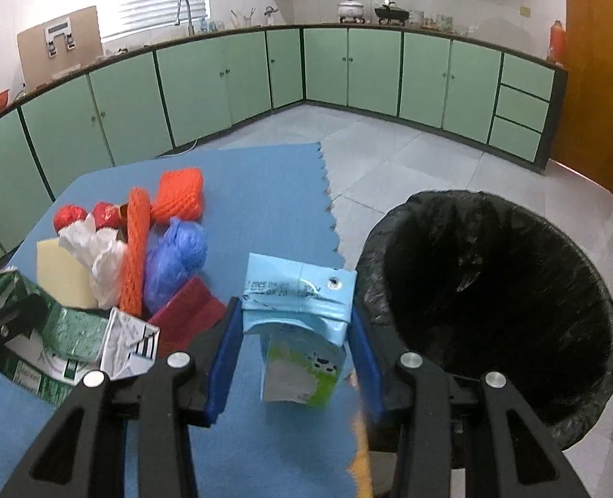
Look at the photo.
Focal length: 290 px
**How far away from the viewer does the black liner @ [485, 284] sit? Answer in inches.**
15.4

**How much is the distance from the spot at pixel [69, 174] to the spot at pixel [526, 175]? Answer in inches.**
109.4

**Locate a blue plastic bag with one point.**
[175, 260]

